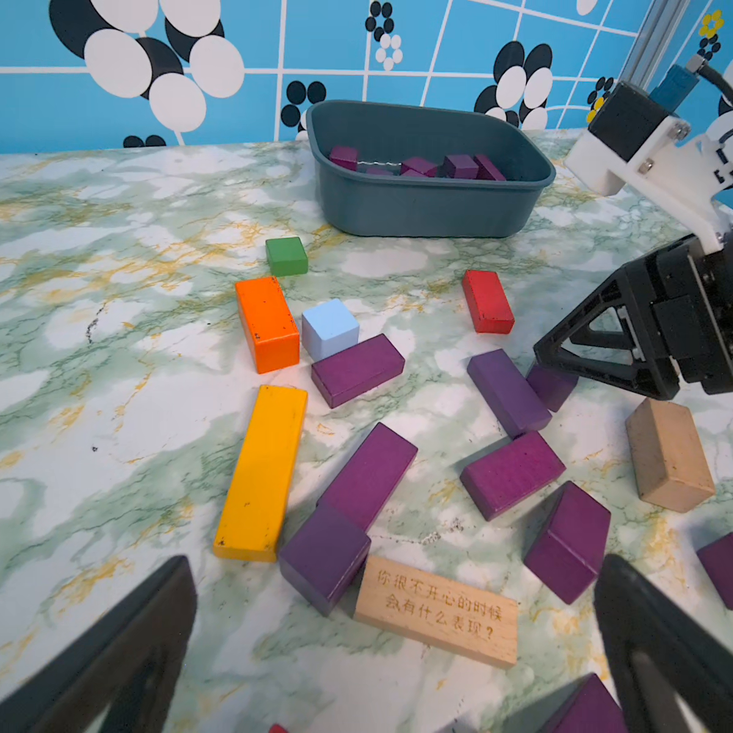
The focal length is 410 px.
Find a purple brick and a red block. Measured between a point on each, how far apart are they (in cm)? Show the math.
Purple brick: at (361, 490), depth ≈ 22.3 cm
Red block: at (487, 301), depth ≈ 34.6 cm
Gap across the image ≈ 14.6 cm
Depth gap = 34.6 − 22.3 = 12.3 cm
Straight-line distance = √(gap across the image² + depth gap²) = √(14.6² + 12.3²) = 19.1 cm
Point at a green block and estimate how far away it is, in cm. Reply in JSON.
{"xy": [283, 250], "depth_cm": 34.8}
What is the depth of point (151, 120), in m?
0.445
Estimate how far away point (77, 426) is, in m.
0.234
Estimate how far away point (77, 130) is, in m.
0.420
